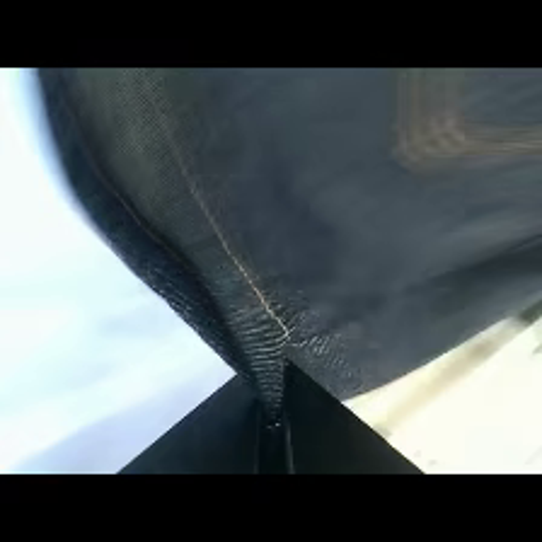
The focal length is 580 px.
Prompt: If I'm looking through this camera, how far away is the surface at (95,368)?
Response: The surface at (95,368) is at a depth of 19.5 centimeters.

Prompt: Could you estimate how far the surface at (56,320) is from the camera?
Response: The surface at (56,320) lies at roughly 18.1 centimeters from the camera.

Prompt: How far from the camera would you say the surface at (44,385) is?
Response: The camera sees the surface at (44,385) at a depth of 18.6 centimeters.

